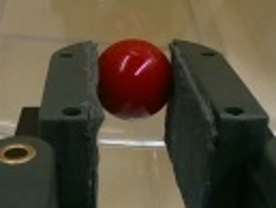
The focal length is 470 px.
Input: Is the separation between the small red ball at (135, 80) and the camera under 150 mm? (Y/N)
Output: Y
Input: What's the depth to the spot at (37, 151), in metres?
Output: 0.074
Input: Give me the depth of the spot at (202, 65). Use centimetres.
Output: 10.1
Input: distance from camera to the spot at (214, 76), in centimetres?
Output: 9.6
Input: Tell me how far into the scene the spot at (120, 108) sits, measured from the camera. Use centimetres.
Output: 10.9
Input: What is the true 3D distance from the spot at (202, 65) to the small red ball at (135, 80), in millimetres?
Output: 15
